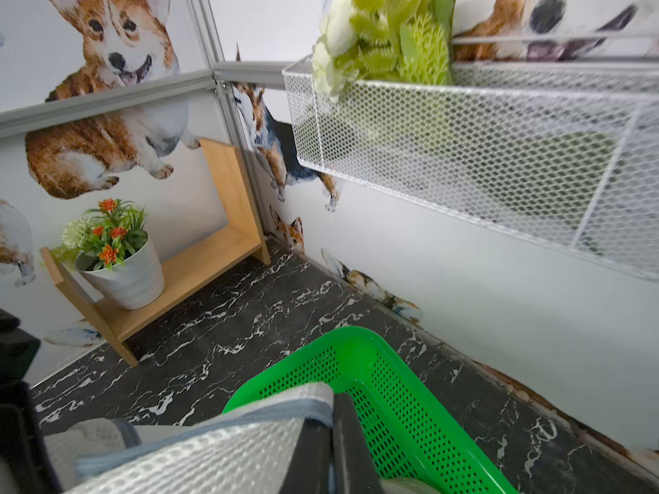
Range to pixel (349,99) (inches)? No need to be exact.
~11 in
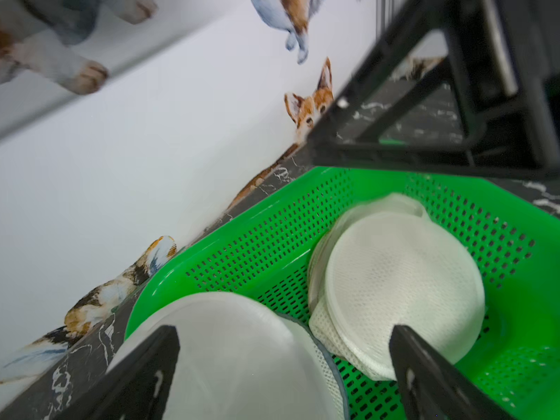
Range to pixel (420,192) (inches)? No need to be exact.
~12 in
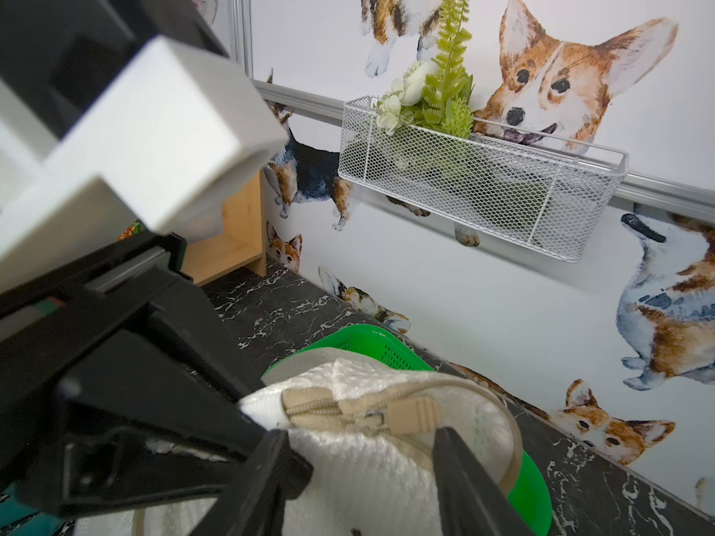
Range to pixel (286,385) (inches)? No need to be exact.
~4 in
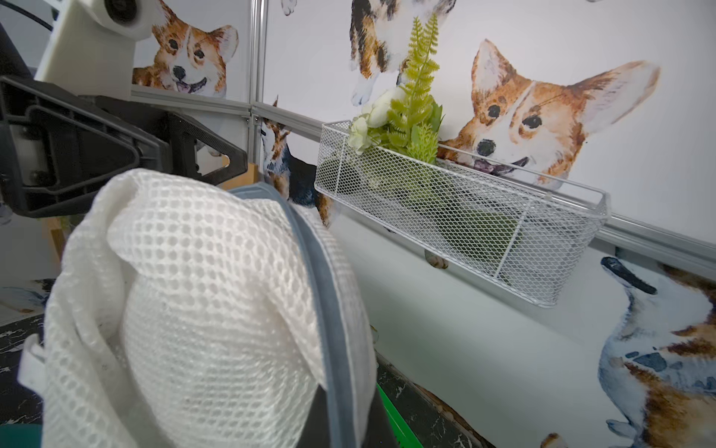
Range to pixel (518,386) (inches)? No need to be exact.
~17 in
